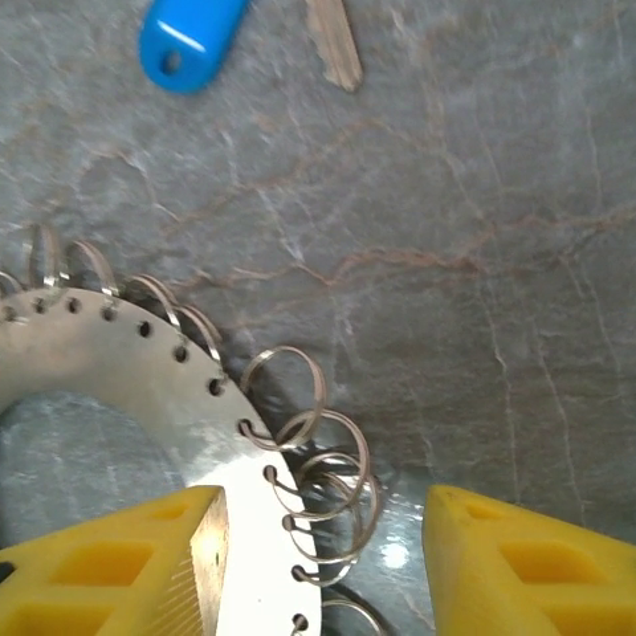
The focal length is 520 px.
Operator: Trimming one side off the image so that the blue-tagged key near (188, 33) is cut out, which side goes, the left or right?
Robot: Left.
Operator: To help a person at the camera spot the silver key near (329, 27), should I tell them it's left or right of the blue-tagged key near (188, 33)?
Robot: Right.
